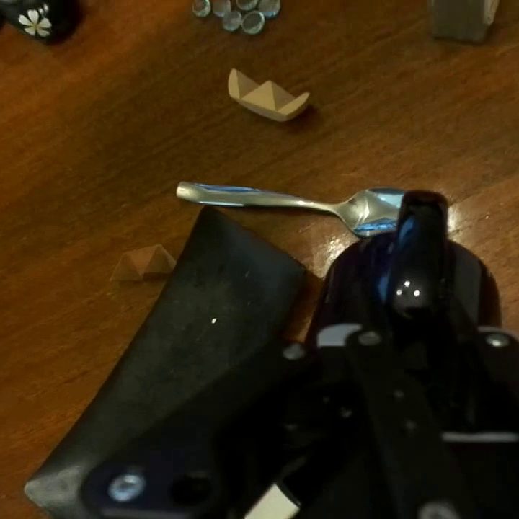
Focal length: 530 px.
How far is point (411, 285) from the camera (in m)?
0.14
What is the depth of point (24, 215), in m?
0.49
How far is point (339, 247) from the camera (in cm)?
40.2
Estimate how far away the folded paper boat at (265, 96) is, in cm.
41.2
